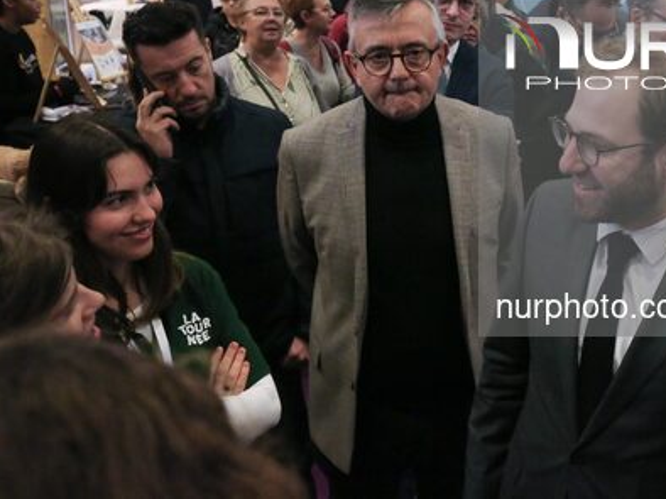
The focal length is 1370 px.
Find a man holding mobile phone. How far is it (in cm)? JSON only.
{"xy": [220, 188], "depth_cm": 305.8}
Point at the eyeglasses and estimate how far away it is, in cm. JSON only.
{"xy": [585, 142], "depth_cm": 200.8}
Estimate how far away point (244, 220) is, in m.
3.08
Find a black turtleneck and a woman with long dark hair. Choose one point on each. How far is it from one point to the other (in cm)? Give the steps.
Black turtleneck: pixel (413, 269), depth ~ 280.3 cm
Woman with long dark hair: pixel (146, 263), depth ~ 262.8 cm
Gap in the image plane ~ 50.6 cm
Depth gap = 280.3 - 262.8 = 17.5 cm
Straight-line distance = sqrt(gap in the image plane**2 + depth gap**2) = sqrt(50.6**2 + 17.5**2) = 53.5 cm
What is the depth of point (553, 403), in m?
2.17
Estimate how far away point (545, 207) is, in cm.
209.0
